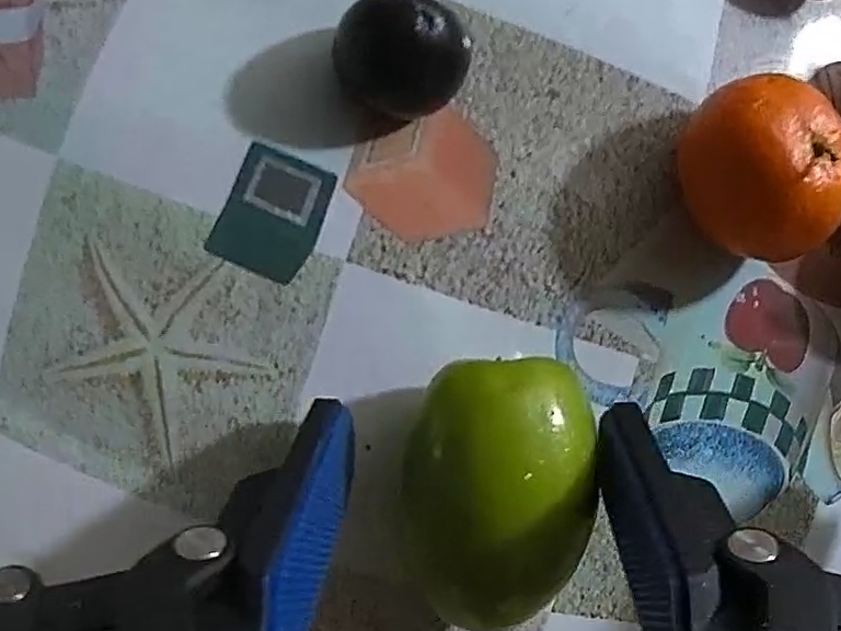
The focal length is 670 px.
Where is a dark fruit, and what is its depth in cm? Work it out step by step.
Position in the image: (404, 49)
Endpoints: (334, 43), (468, 68)
Span in the image = sqrt((468 - 334)**2 + (68 - 43)**2) = 136 px
Physical span ~ 2.6 cm
Distance from the camera = focal length * physical span / span in the image = 670 * 2.6 / 136 = 12.8 cm
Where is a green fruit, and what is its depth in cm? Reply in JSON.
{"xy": [502, 445], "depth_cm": 10.6}
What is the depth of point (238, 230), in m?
0.13
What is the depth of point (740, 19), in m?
0.16
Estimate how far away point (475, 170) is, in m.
0.14
